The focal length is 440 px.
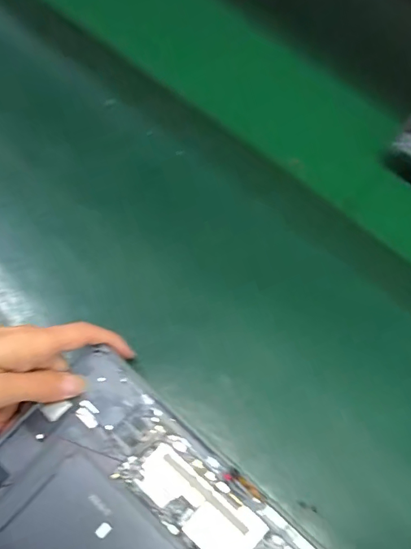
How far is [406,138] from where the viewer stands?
0.42 m

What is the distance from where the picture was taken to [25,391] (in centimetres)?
25.7

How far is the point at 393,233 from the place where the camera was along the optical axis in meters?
0.42

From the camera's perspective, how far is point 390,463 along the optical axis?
0.33 metres

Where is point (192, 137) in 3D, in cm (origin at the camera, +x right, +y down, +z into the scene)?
(-1.6, -10.8, 41.5)

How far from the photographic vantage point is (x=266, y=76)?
0.61m

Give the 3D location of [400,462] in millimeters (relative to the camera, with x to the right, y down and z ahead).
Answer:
(146, 150, 325)

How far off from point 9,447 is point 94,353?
0.08 meters

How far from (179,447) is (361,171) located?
0.988 ft

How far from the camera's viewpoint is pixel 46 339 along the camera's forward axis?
10.68 inches

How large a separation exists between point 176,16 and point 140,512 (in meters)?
0.54

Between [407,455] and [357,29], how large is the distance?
0.47 metres

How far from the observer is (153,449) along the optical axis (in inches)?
10.75

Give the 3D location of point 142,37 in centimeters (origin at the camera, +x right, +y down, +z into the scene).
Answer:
(-8.0, -26.0, 57.3)

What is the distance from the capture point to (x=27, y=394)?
0.26m

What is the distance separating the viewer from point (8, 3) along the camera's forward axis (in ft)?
1.62
